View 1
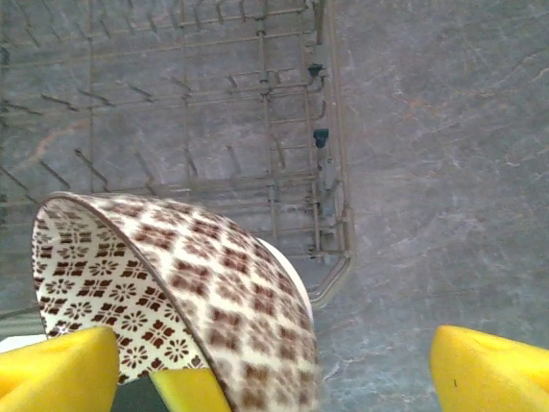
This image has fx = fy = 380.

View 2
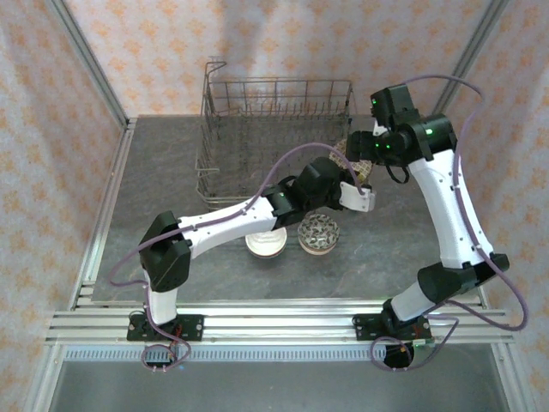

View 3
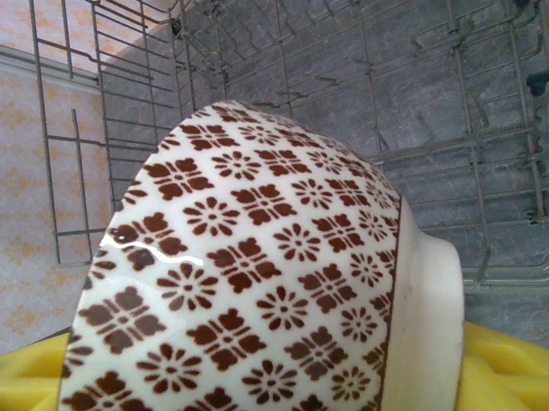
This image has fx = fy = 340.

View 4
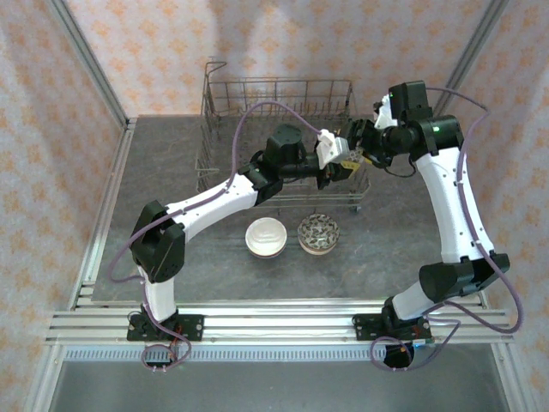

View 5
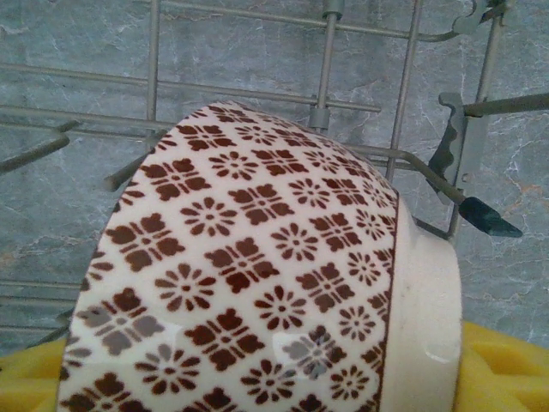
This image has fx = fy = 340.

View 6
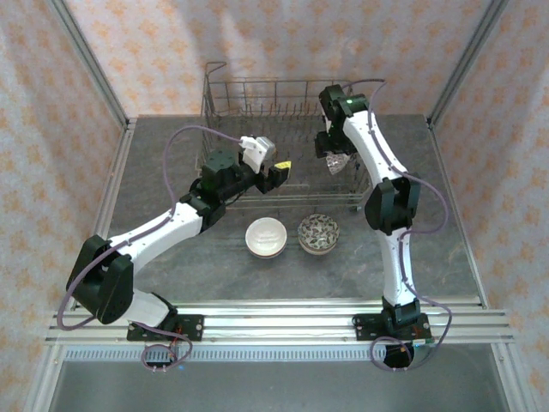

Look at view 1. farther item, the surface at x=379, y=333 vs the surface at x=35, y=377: the surface at x=379, y=333
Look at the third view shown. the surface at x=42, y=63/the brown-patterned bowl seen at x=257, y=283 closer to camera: the brown-patterned bowl seen at x=257, y=283
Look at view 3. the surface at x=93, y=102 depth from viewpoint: 84.3 centimetres
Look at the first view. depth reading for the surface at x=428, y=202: 40.9 centimetres
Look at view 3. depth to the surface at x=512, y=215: 32.6 centimetres
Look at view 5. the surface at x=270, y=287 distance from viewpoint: 5.6 centimetres
